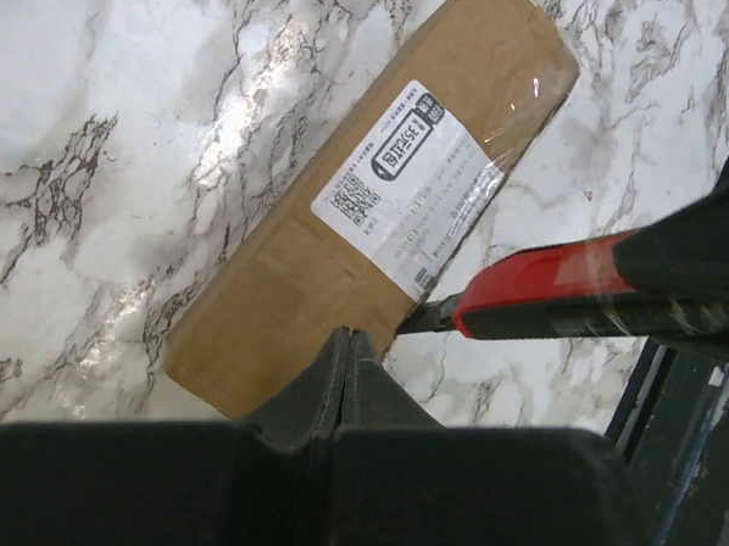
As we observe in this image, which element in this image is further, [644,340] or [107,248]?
[644,340]

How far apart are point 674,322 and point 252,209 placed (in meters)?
0.202

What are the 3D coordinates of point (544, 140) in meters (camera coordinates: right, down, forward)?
(0.123, -0.091, 0.325)

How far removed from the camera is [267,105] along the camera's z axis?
0.259 m

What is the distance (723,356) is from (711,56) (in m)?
0.385

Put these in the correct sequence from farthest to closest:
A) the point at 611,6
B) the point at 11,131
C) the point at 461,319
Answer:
1. the point at 611,6
2. the point at 11,131
3. the point at 461,319

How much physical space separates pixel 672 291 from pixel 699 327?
0.036 feet

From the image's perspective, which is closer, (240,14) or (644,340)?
(240,14)

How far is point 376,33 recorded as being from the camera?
0.922ft

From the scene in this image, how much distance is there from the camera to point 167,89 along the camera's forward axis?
0.794 feet

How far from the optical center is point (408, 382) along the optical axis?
292 mm

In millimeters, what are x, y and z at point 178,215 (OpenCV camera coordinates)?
(-95, -29, 245)

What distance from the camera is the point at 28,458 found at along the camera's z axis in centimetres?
3.2

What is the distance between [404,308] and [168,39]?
0.592ft

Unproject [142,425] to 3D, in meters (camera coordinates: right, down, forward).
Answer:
(-0.016, 0.011, 0.034)

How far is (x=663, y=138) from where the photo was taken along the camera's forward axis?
36.6 centimetres

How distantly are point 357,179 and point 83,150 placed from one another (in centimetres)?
13.7

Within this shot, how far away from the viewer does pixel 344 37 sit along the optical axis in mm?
274

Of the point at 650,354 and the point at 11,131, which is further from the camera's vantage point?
the point at 650,354

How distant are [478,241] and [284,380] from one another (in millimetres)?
173

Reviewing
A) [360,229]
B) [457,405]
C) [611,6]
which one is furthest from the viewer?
[611,6]

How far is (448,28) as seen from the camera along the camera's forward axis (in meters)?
0.209

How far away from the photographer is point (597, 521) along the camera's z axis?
2.9cm
